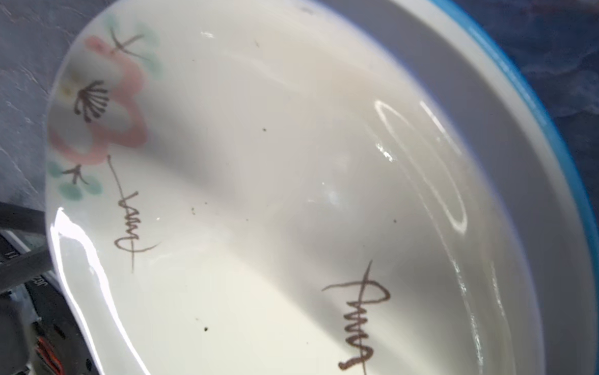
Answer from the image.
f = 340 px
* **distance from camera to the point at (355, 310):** 11 centimetres
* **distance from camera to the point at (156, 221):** 16 centimetres
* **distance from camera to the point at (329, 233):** 11 centimetres
